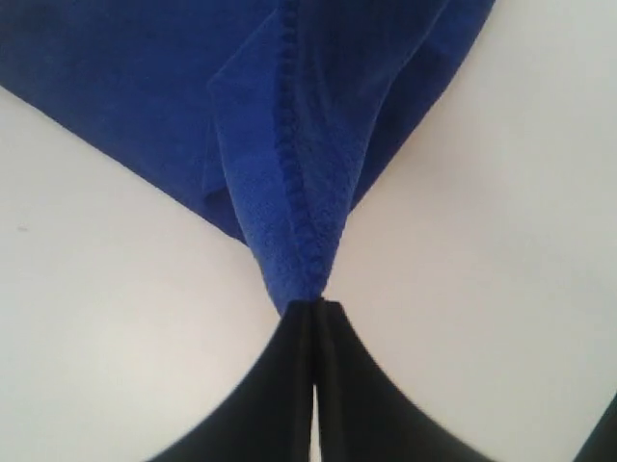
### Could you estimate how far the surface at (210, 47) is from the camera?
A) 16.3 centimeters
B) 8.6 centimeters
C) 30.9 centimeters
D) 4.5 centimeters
C

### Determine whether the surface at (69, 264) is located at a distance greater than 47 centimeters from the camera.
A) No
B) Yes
A

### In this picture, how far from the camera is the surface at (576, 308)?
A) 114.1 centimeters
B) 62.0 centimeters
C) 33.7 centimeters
C

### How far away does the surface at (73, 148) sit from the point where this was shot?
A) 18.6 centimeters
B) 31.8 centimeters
B

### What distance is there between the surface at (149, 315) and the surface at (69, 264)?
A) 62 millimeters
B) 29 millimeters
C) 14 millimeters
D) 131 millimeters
A

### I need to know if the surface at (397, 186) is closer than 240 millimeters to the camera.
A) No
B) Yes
A

